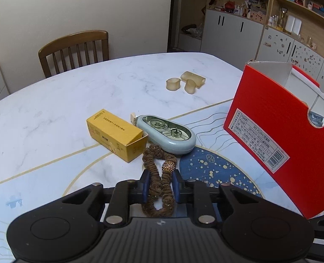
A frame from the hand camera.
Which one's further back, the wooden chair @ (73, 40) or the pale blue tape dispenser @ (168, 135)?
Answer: I'd go with the wooden chair.
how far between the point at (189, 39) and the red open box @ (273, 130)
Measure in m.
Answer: Around 2.888 meters.
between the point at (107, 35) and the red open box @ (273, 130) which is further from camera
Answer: That's the point at (107, 35).
